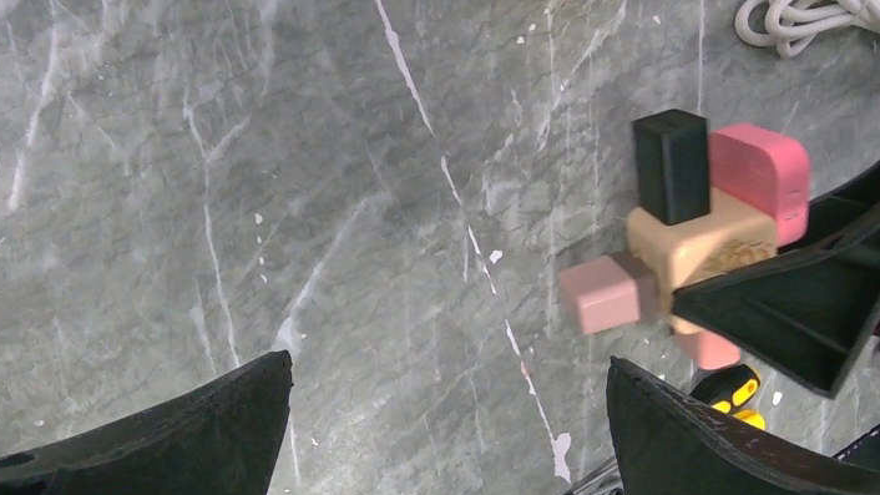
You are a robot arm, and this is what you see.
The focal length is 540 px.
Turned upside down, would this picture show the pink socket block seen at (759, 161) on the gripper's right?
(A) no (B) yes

(A) no

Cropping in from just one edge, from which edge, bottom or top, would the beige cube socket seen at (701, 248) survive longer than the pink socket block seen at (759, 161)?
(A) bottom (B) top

(B) top

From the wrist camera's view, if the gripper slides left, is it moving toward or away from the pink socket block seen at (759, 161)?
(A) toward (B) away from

(B) away from

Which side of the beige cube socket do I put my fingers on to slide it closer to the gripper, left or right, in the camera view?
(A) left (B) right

(B) right

